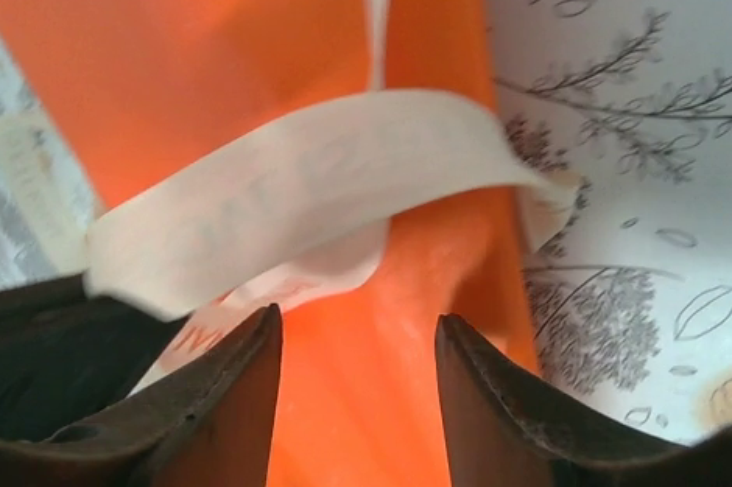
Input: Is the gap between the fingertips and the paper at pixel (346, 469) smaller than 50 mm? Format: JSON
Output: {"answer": false}
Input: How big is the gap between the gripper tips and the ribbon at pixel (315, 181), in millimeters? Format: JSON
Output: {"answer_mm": 50}
